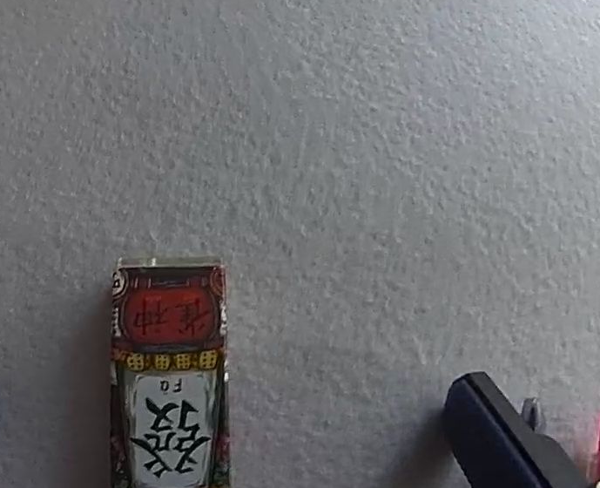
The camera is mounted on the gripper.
camera-to-grey tabletop at 231,24 distance:
150 millimetres
the patterned box at 171,421 depth from viewpoint:
100 millimetres
greater camera distance (pixel 281,216, pixel 485,92):
pixel 485,92
pixel 289,121 compared to pixel 117,299, nearer:
pixel 117,299
pixel 486,156 observed depth:
147 millimetres
estimated 3D distance, the grey tabletop at 231,24 to the patterned box at 171,421:
112 millimetres
